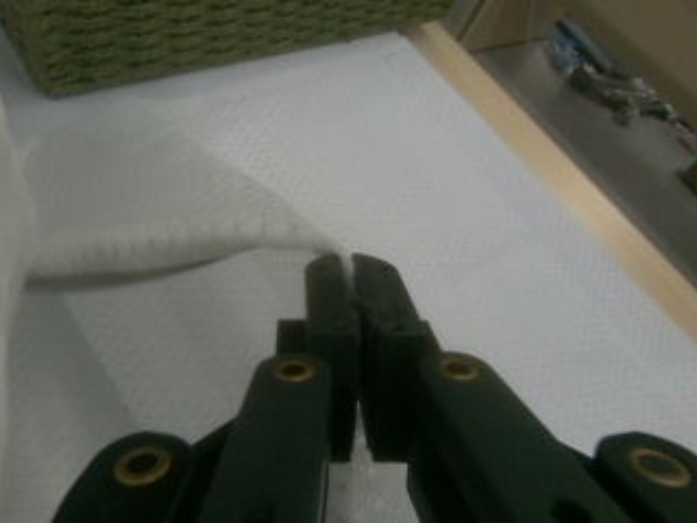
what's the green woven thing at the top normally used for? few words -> holding or storing items
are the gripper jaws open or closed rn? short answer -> closed or nearly closed
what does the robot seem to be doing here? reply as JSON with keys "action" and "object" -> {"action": "pinching and lifting or folding", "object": "white textured fabric-like sheet"}
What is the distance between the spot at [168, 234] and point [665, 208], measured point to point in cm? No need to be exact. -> 184 centimetres.
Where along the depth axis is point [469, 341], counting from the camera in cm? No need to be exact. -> 28 centimetres.
